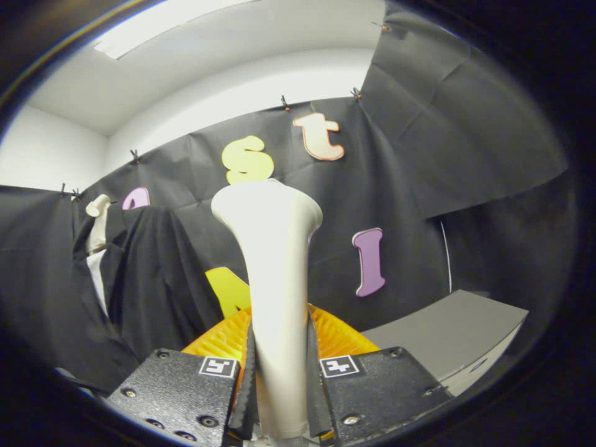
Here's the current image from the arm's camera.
Depth reading at the spot at pixel (x=417, y=104)?
=> That's 450 millimetres.
How far does the spot at pixel (x=432, y=239) sit from the spot at pixel (x=417, y=104)?
=> Close to 599 millimetres.
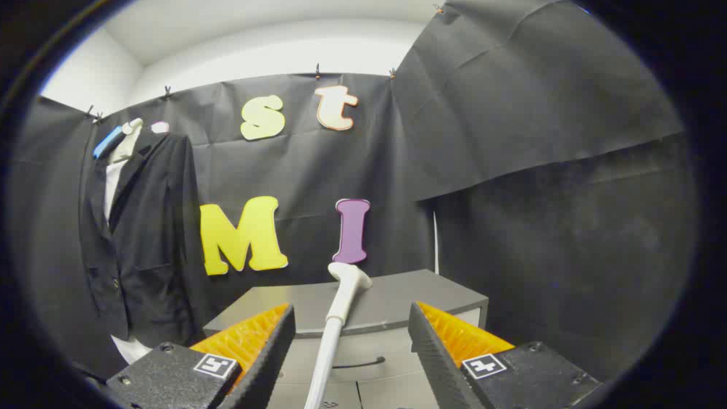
Depth reading at the spot at pixel (x=372, y=103)?
=> That's 1019 millimetres.
How far does the spot at pixel (x=473, y=111) sit from the spot at pixel (x=474, y=123)?
=> Close to 40 millimetres.
